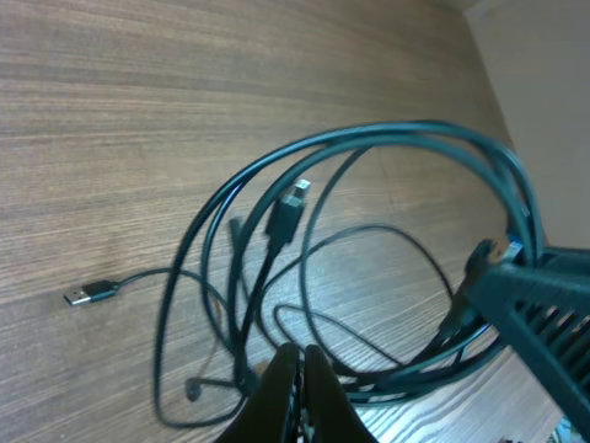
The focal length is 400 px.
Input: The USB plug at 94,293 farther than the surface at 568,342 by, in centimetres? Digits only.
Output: 14.0
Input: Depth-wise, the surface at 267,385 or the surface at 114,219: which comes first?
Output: surface at 267,385
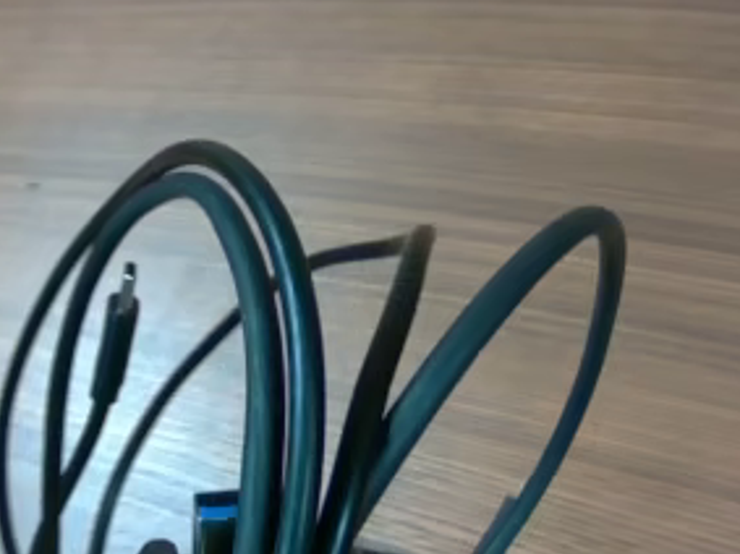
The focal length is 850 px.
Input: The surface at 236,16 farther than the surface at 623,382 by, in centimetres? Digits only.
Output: 16.4
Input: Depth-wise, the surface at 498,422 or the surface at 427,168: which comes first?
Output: surface at 498,422
